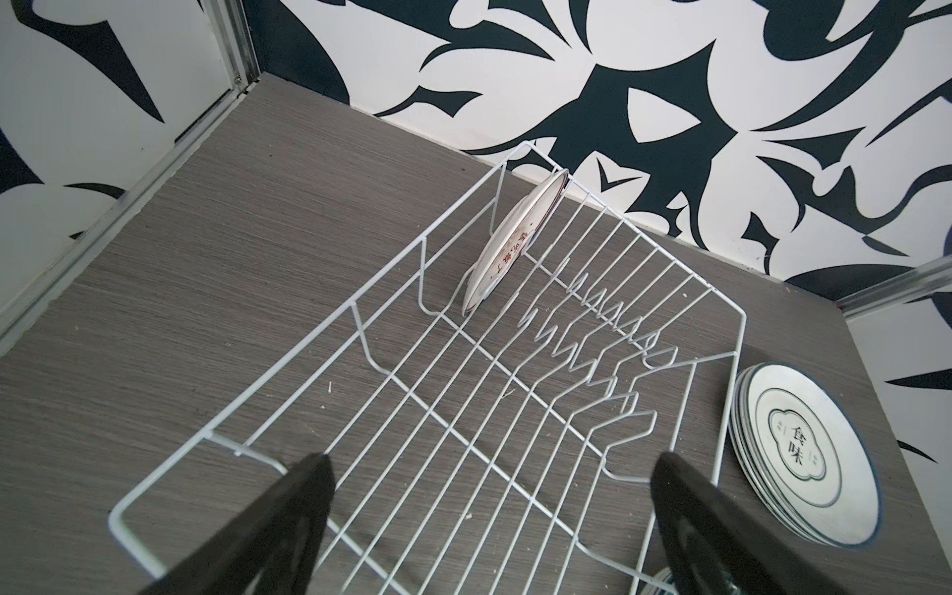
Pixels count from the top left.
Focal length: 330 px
Query: Could you work out how far sideways the hand needs to shift to line up with the dish rack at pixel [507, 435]? I need it in inches. Use signs: + is left.
Result: -0.9
Query: Would the hand remain short of the dish rack following a 3 in forward move along its axis? Return a boolean.
Result: true
